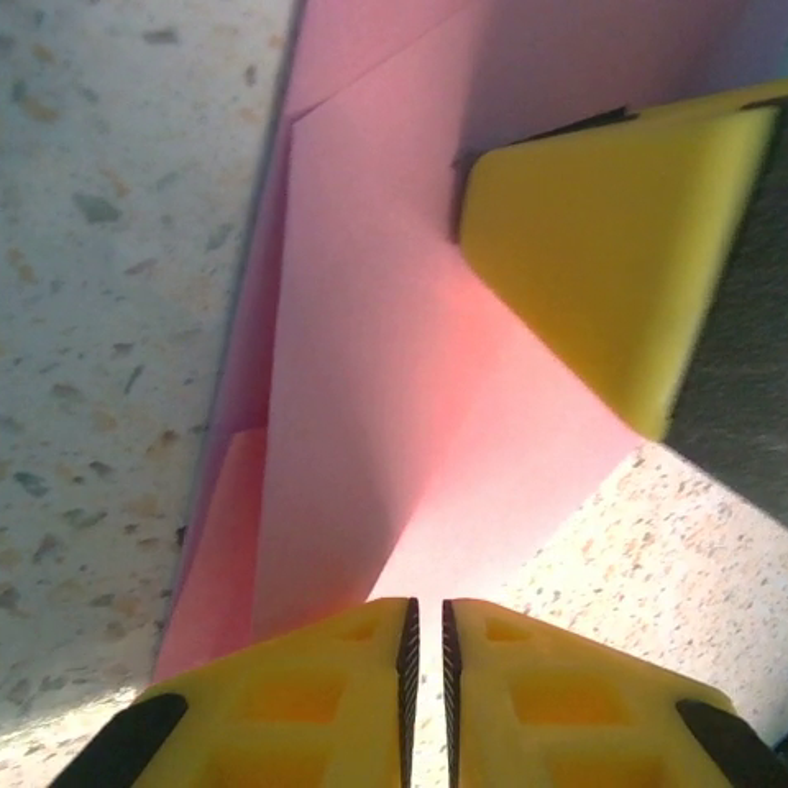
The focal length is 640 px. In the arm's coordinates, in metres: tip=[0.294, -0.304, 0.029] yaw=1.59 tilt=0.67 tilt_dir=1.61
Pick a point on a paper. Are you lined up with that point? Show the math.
Paper: at (373, 378)
Going straight down, the gripper lands at: (365, 563)
Error right in the picture ≈ 0.003 m
Error up in the picture ≈ 0.033 m
Picture right, in the arm's axes = (cos(yaw), sin(yaw)) = (cos(1.59), sin(1.59)) = (-0.019, 1.000)
Picture up, in the arm's axes = (-sin(yaw), cos(yaw)) = (-1.000, -0.019)
Move = error right * picture right + error up * picture up = 0.003 * (-0.019, 1.000) + 0.033 * (-1.000, -0.019) = (-0.033, 0.002) m
Goal = tip + move = (0.294, -0.304) + (-0.033, 0.002) = (0.261, -0.302) m
Distance to move = sqrt((-0.033)^2 + 0.002^2) = 0.033 m
Lined up (within 0.02 m)? 0.033 >= 0.02, so no
